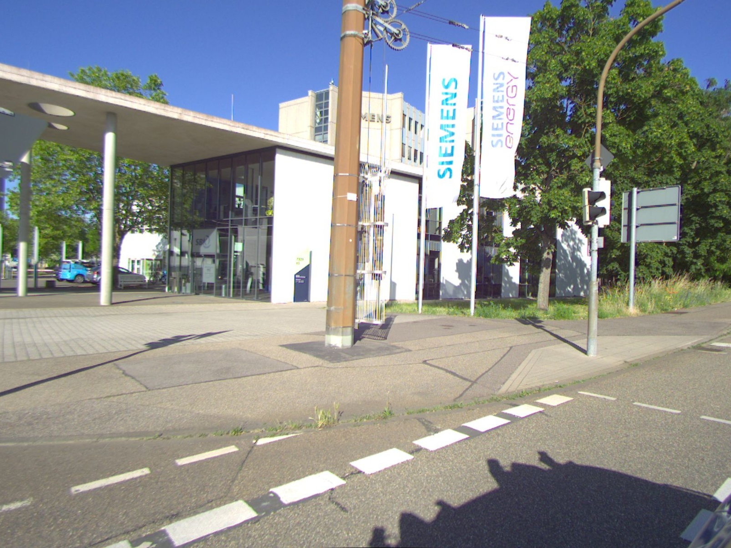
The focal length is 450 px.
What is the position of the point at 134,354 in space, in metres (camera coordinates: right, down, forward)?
(-3.87, 1.30, 7.77)

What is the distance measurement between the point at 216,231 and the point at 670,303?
22088mm

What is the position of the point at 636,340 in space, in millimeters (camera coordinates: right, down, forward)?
(5838, 1380, 9595)

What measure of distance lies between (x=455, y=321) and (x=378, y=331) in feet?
9.10

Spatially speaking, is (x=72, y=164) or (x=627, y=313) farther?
(x=72, y=164)

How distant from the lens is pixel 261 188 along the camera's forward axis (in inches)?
1096

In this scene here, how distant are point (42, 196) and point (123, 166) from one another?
473cm

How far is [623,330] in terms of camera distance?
1081cm

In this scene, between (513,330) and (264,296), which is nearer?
(513,330)

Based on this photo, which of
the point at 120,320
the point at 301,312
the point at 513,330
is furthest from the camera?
the point at 301,312

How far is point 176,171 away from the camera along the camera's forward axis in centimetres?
2911

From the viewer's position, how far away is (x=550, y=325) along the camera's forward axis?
11.6 m

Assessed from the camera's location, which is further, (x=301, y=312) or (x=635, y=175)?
(x=635, y=175)

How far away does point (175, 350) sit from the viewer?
26.4 feet

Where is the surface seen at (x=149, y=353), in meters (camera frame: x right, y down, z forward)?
(-3.64, 1.29, 7.80)

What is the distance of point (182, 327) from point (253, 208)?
50.4 feet

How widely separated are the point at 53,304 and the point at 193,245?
10.0m

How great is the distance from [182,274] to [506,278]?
934 inches

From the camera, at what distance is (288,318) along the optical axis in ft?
45.5

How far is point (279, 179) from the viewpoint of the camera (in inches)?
915

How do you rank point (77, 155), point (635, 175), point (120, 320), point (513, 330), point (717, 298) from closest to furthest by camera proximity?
point (513, 330)
point (120, 320)
point (717, 298)
point (635, 175)
point (77, 155)

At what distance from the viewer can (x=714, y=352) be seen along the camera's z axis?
8443 mm

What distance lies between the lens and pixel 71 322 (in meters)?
13.0
